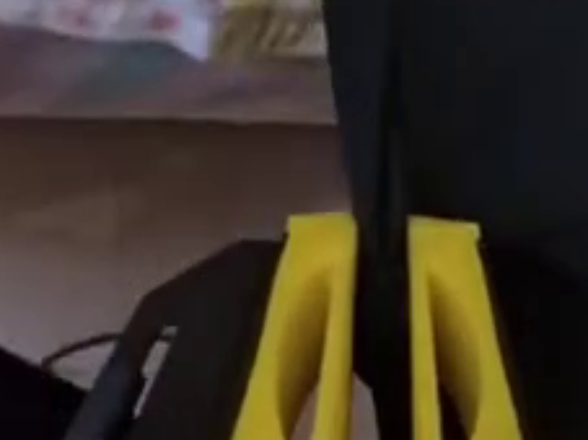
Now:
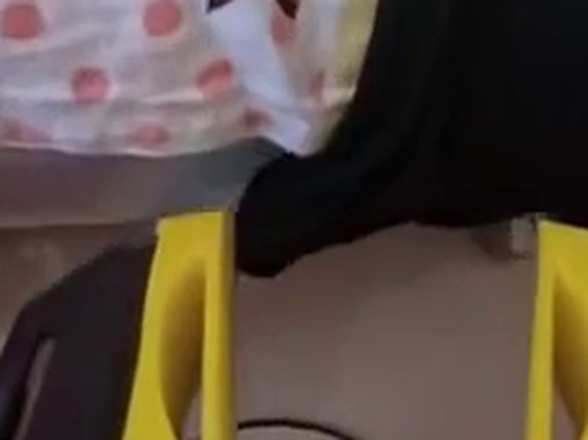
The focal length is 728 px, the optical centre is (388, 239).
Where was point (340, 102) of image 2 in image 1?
[232, 9]
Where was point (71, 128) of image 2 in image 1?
[11, 1]
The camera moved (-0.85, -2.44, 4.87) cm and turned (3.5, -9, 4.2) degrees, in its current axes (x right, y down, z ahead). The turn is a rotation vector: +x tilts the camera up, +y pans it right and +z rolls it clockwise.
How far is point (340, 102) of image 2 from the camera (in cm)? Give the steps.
Same point in image 1: (232, 9)
Lens distortion: too large to triangulate
Depth ~ 19.7 cm
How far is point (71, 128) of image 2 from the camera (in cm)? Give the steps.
Same point in image 1: (11, 1)
Lens distortion: too large to triangulate
Depth ~ 17.3 cm
